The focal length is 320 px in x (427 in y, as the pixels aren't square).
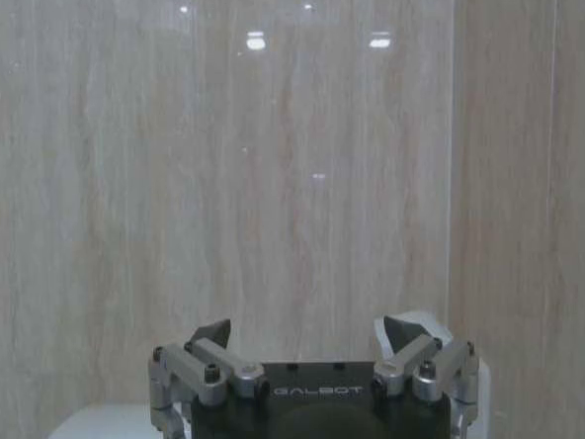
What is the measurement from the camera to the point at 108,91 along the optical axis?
0.602 metres

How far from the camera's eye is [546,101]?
33.4cm

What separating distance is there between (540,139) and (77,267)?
74.7 cm

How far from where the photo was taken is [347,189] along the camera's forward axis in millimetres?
577

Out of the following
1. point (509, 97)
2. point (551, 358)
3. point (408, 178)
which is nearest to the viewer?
point (551, 358)

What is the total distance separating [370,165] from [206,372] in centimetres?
48.8

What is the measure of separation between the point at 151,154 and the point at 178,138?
0.183 feet

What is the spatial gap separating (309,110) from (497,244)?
1.102ft

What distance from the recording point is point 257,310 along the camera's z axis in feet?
1.950

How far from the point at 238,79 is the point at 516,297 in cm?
49.4

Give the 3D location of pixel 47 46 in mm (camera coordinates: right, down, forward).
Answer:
(-460, -243, 609)

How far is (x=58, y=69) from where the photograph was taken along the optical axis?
608mm

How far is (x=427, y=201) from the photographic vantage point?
0.565m

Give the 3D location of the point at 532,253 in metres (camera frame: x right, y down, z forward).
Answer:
(0.266, 0.028, 0.349)

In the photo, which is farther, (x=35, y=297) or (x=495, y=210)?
(x=35, y=297)

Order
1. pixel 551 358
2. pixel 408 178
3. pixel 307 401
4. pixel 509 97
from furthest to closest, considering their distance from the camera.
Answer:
pixel 408 178 > pixel 509 97 > pixel 551 358 > pixel 307 401

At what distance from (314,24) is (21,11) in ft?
1.810

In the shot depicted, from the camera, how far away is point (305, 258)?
58.6 centimetres

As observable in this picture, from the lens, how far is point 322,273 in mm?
584

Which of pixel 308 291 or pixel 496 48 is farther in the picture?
pixel 308 291

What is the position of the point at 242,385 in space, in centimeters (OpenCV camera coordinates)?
(-2.0, 5.0, 12.8)

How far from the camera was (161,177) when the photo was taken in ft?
1.968

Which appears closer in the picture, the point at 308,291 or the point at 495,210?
the point at 495,210
